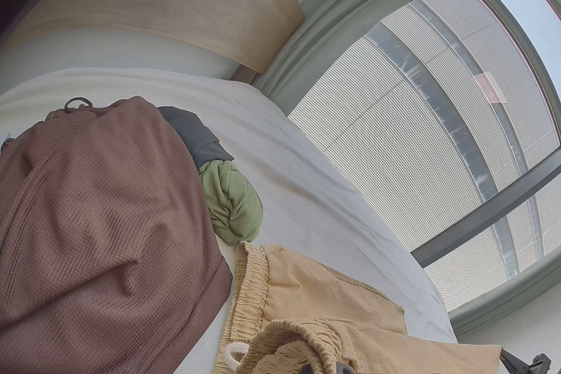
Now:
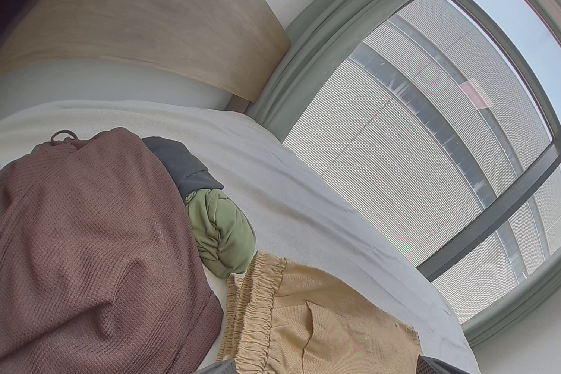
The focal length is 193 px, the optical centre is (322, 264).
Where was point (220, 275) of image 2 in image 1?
[230, 242]
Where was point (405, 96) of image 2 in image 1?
[417, 80]
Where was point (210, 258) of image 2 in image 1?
[221, 226]
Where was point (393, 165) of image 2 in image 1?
[397, 148]
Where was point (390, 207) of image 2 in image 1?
[390, 190]
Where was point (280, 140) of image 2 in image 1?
[285, 114]
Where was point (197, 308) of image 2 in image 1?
[210, 271]
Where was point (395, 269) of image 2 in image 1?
[390, 251]
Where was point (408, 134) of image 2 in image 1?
[416, 120]
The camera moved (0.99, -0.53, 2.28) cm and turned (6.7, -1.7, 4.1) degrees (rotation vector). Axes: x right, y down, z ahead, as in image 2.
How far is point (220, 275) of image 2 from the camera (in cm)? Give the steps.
In image 1: (230, 242)
Lens distortion: too large to triangulate
Depth by eye: about 21.5 cm
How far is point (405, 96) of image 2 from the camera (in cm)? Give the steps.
In image 1: (417, 80)
Lens distortion: too large to triangulate
Depth by eye: about 83.8 cm
